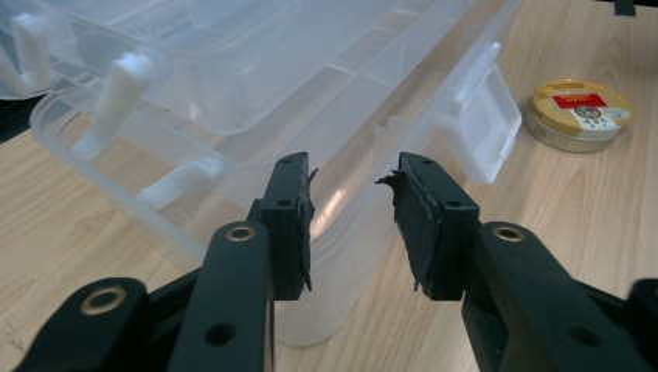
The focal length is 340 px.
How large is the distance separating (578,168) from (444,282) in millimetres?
240

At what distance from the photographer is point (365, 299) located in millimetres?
201

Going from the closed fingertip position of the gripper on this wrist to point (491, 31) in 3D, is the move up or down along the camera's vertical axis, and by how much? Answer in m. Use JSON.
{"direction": "up", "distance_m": 0.099}

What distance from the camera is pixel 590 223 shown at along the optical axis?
0.222m

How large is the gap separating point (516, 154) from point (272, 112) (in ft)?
0.713

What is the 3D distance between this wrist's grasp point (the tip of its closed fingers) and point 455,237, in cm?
3.9

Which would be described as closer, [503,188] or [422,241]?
[422,241]

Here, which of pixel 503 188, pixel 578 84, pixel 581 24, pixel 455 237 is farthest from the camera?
pixel 581 24

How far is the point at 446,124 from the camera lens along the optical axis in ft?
0.557

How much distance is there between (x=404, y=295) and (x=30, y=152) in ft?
1.208

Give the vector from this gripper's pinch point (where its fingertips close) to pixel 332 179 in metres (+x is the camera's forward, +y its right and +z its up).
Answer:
(0.154, -0.006, 0.012)

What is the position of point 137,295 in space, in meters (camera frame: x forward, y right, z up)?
(0.059, -0.034, -0.019)

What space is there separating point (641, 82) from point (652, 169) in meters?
0.127

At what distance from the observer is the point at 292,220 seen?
81 mm

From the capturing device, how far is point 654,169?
24.8 cm

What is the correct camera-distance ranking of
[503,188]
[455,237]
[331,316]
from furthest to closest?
[503,188] → [331,316] → [455,237]

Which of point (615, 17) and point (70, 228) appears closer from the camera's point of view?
point (70, 228)

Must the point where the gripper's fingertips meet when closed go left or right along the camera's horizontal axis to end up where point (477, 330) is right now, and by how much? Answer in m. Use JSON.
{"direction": "right", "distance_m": 0.022}

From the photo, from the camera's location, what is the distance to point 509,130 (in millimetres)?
204

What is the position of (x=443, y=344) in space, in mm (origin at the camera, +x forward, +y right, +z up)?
(181, 63, -87)

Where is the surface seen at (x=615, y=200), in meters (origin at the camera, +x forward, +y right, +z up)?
(0.233, 0.201, -0.011)

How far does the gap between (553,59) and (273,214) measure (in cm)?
40.3

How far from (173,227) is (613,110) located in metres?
0.325

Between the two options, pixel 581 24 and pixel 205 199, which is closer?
pixel 205 199

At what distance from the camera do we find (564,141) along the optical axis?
26.2 cm

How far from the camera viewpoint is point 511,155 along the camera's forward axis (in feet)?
0.880

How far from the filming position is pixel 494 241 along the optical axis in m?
0.071
